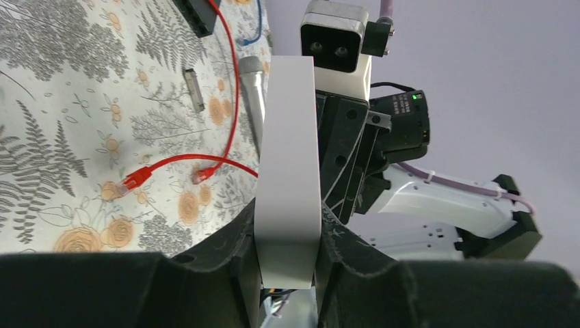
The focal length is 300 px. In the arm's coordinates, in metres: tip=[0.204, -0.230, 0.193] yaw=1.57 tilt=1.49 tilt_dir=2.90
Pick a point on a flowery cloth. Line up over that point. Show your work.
Flowery cloth: pixel (99, 117)
Going straight down, the gripper lands at: (30, 230)
Gap right in the image ≈ 0.019 m
Gap up in the image ≈ 0.107 m
Image right, in the arm's axes = (cos(yaw), sin(yaw)) = (cos(1.57), sin(1.57)) = (0.001, 1.000)
Image up, in the arm's axes = (-sin(yaw), cos(yaw)) = (-1.000, 0.001)
Move = gap right * image right + gap up * image up = 0.019 * (0.001, 1.000) + 0.107 * (-1.000, 0.001) = (-0.107, 0.019) m
New position = tip + move = (0.204, -0.230) + (-0.107, 0.019) = (0.097, -0.211) m
Length of the move = sqrt((-0.107)^2 + 0.019^2) = 0.109 m
Lined up already (within 0.02 m)? 0.109 >= 0.02, so no
